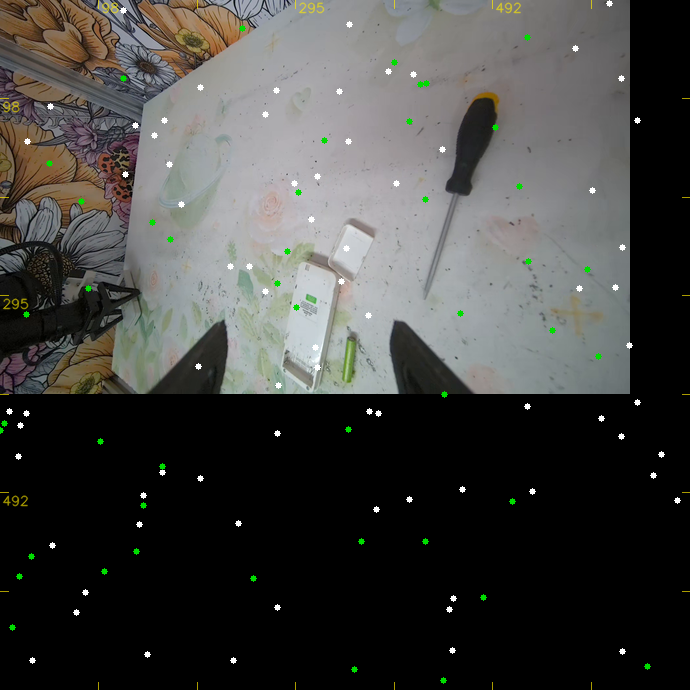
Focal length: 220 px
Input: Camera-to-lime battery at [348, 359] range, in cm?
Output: 24.5 cm
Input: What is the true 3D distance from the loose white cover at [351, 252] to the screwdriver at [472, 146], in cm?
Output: 15.4 cm
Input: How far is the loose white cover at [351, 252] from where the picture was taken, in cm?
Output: 26.4 cm
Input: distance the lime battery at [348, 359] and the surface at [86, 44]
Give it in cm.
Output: 76.1 cm
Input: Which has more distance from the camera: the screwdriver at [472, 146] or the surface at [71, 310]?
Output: the surface at [71, 310]
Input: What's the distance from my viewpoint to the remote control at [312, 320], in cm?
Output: 26.4 cm
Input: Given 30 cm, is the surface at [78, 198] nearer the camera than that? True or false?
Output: false
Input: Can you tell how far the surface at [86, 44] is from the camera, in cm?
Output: 48.2 cm
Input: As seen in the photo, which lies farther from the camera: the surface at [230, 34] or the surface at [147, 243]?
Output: the surface at [147, 243]
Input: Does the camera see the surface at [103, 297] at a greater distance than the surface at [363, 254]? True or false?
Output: true
